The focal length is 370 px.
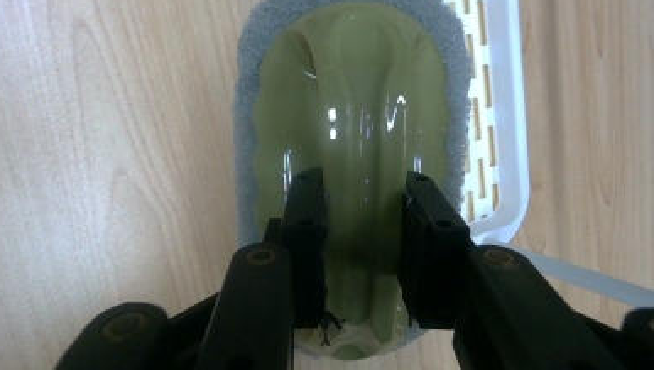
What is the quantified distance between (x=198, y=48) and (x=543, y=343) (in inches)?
6.09

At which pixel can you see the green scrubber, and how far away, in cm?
(354, 108), 9.1 cm

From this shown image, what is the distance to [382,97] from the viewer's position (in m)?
0.09

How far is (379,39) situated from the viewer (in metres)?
0.09

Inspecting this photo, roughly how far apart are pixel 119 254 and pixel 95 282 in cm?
1.5

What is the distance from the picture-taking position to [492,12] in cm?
18.4

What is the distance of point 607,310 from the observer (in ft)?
0.89

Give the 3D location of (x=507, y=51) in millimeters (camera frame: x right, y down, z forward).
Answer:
(90, -66, 183)

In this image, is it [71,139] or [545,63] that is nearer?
[71,139]

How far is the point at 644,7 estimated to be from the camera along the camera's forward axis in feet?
0.79

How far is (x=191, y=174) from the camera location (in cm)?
15.9

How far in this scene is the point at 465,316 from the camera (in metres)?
0.08

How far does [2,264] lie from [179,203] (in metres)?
0.07

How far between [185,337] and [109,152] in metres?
0.11

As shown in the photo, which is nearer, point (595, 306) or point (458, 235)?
point (458, 235)

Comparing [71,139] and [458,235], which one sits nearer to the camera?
[458,235]

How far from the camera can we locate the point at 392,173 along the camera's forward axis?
94mm

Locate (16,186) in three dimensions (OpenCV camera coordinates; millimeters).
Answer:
(-119, 1, 138)
